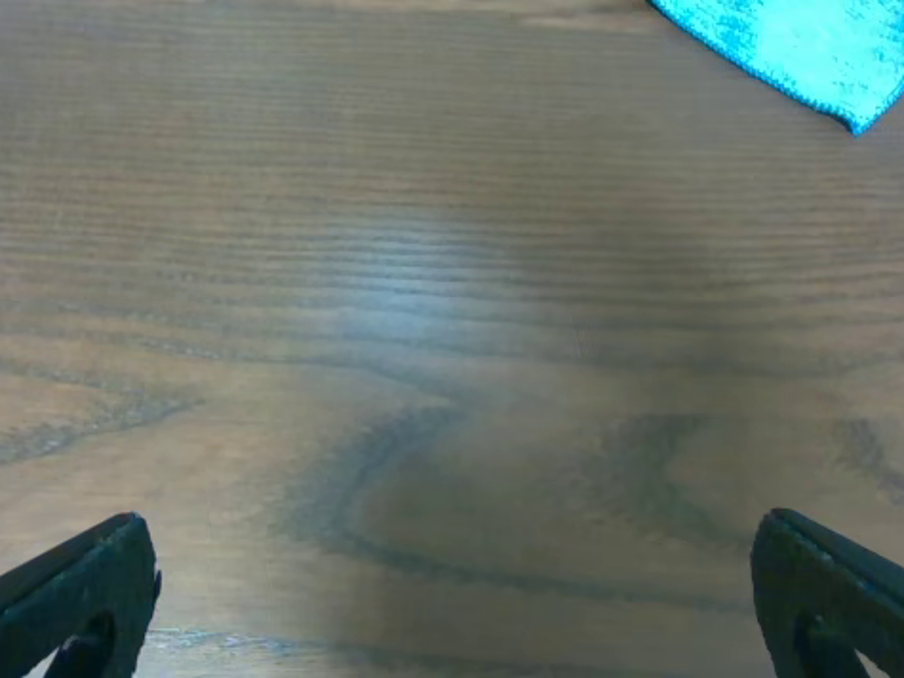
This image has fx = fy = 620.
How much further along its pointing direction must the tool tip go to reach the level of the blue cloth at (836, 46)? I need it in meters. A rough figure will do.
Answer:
0.24 meters.
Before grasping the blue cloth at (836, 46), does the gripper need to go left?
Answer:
No.
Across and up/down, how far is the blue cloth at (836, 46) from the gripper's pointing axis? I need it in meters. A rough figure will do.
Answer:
Right: 0.18 meters; up: 0.07 meters.
